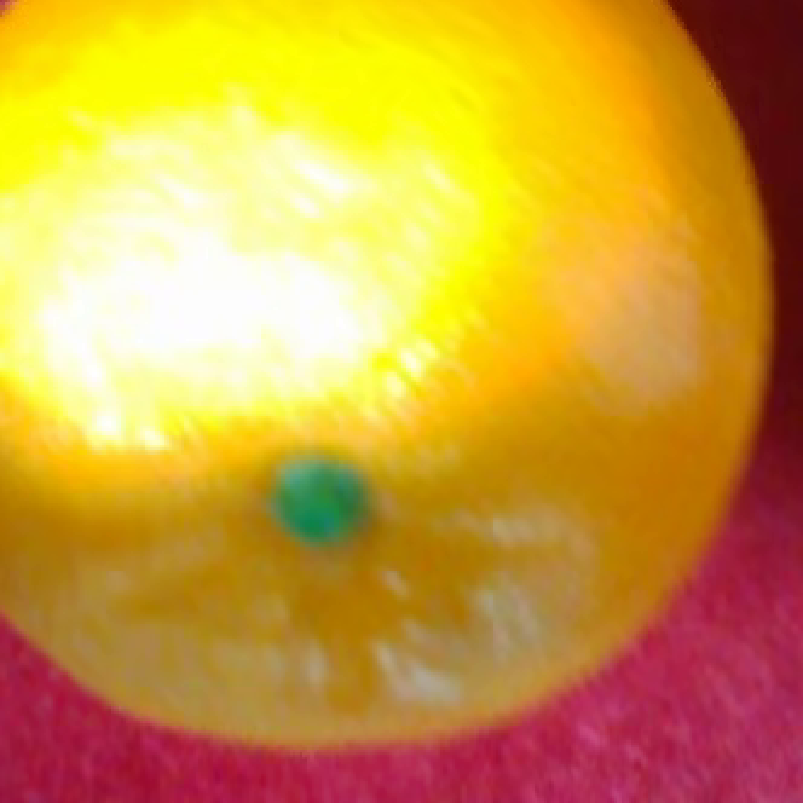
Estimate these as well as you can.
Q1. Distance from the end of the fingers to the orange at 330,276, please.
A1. The straight-line distance between the gripper tips and the orange at 330,276 is 3.8 centimetres.

